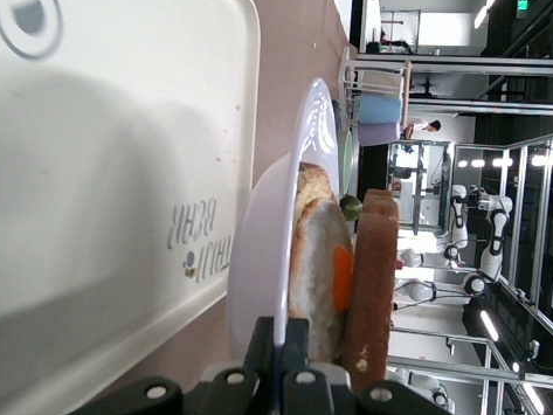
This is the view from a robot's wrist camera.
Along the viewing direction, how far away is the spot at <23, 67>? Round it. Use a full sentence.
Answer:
Relative to the camera, the spot at <23, 67> sits at a depth of 0.18 m.
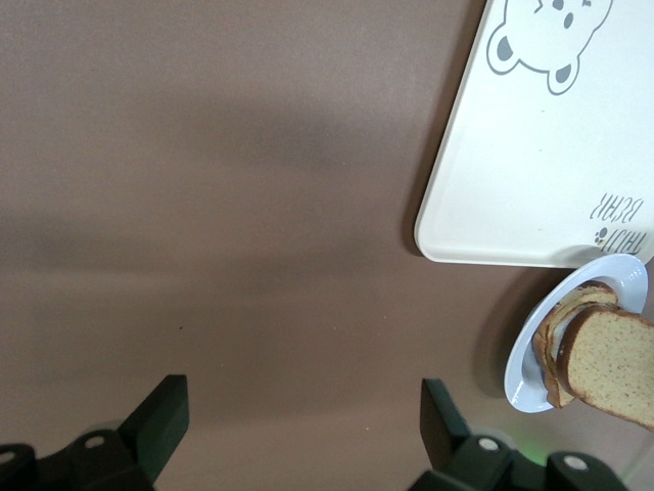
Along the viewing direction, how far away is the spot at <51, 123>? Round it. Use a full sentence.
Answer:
Relative to the camera, the spot at <51, 123> sits at a depth of 0.21 m.
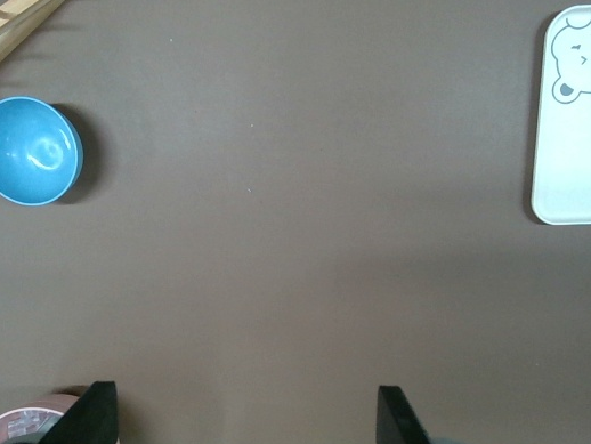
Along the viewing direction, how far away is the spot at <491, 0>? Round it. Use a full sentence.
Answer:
Relative to the camera, the spot at <491, 0> sits at a depth of 0.56 m.
